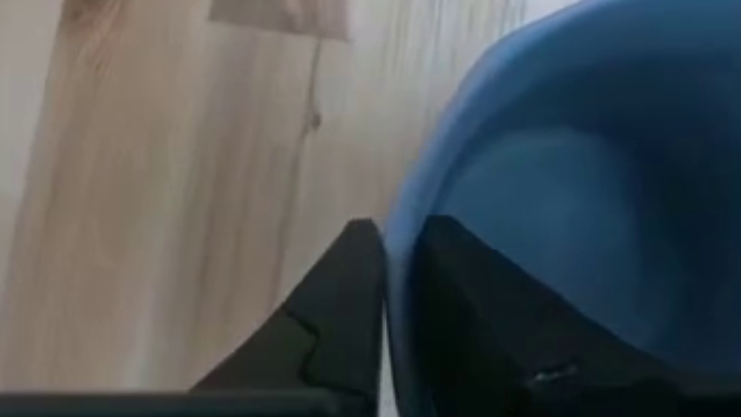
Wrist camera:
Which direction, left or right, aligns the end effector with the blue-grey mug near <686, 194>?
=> right
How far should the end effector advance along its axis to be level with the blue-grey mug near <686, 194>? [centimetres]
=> 3.3
